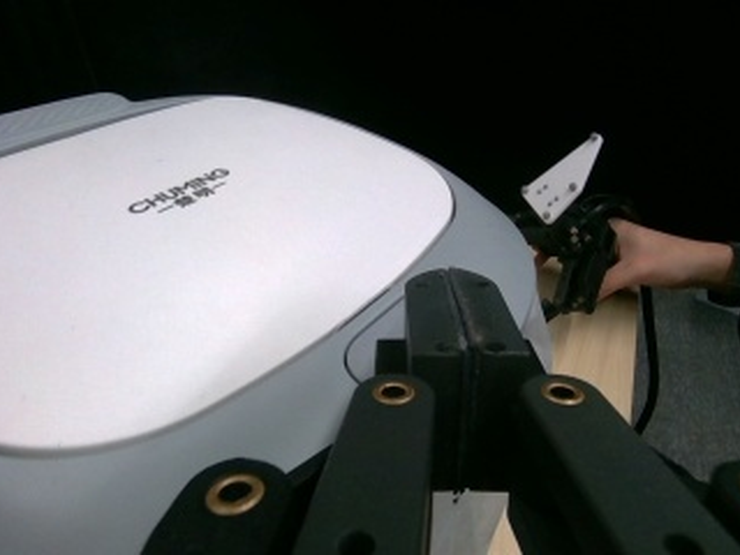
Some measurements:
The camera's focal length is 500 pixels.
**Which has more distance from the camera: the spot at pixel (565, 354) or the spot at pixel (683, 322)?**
spot at pixel (683, 322)

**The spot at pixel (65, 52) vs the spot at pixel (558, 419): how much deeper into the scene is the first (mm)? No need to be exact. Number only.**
1005

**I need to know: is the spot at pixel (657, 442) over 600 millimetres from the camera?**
yes

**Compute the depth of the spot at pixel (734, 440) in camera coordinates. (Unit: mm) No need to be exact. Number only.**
1119

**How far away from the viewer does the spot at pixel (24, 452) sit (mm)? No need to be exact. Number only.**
107

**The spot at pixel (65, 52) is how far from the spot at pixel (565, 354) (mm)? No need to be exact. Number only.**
1147

